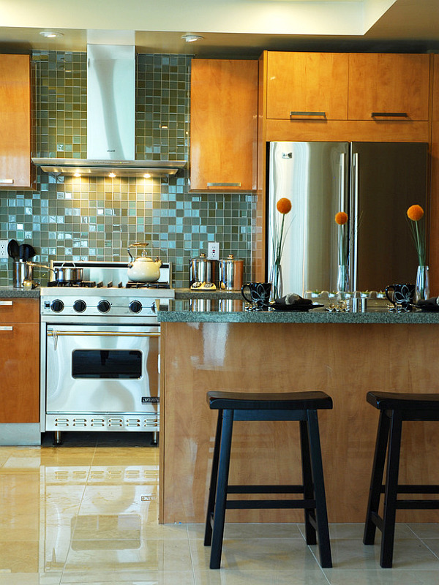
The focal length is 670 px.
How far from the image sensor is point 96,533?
274 cm

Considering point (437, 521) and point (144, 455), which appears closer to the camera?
point (437, 521)

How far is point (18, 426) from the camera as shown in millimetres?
4113

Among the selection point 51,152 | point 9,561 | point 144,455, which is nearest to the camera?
point 9,561

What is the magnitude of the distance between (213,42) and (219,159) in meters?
0.76

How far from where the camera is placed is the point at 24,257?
4.69 meters

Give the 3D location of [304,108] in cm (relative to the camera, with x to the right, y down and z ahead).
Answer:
(54, -117, 427)

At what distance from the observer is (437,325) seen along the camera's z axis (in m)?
2.84

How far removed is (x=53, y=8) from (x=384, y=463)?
3.30 m

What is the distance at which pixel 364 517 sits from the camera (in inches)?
113

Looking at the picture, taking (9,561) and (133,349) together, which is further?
(133,349)

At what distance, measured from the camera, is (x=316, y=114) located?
4258 mm

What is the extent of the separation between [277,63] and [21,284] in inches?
86.9

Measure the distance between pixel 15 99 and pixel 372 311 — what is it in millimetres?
2914

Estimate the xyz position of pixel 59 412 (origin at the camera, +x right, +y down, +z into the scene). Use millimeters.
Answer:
(-978, 732, 4113)

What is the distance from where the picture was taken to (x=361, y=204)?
13.9ft

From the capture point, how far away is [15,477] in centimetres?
345

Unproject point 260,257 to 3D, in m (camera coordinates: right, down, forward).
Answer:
(0.27, -0.23, 4.45)

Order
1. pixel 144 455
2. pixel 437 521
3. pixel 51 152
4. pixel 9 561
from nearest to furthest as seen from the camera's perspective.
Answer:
pixel 9 561 < pixel 437 521 < pixel 144 455 < pixel 51 152

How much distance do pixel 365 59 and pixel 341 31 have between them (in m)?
0.24

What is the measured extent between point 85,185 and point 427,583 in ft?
11.5

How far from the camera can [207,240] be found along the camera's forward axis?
16.0 feet
